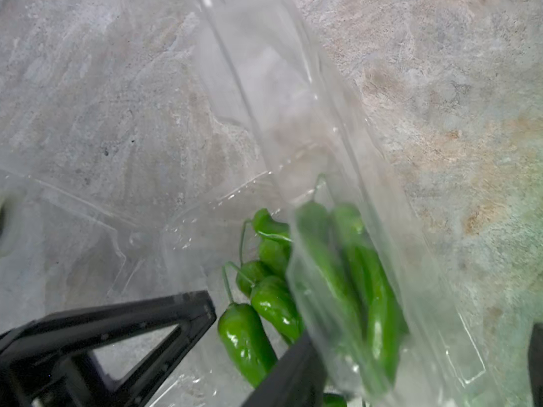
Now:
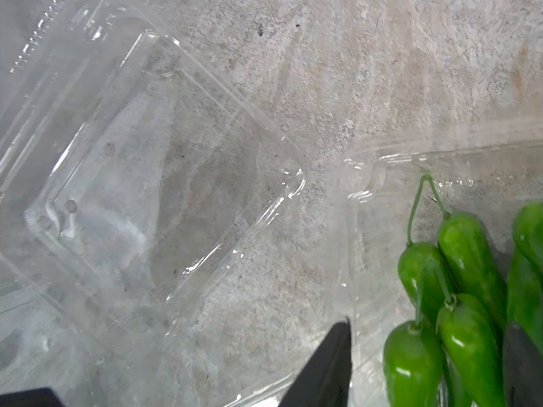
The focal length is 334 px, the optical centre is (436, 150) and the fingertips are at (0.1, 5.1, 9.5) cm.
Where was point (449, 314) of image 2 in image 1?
[255, 289]
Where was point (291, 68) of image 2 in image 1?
[133, 171]
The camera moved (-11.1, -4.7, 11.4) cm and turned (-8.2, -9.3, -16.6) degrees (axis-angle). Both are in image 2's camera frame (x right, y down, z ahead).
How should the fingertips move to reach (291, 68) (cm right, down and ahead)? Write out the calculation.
Match in image 1: (133, 171)
Lens distortion: small
Without the rotation = (133, 171) rotated by (8.2, 9.3, 16.6) degrees = (227, 53)
Shift in x = 227 − 291 = -64 px
Pixels from centre = 227 − 436 = -209 px
Depth = (focal length × move right − pixels from centre × move ahead) ÷ shift = (334 × (-11.1) − (-209) × 11.4) ÷ (-64) = (-3707.4 − (-2382.6)) ÷ (-64) = -1324.8 ÷ (-64) = 20.7 cm
Right of the camera ≈ -9.0 cm
Down from the camera ≈ -4.8 cm
From the fingertips = (right, down, depth) − fingertips = (-9.0, -4.8, 20.7) − (0.1, 5.1, 9.5) = (-9.1, -9.9, 11.2) cm
Would the fingertips close on that exact spot? no
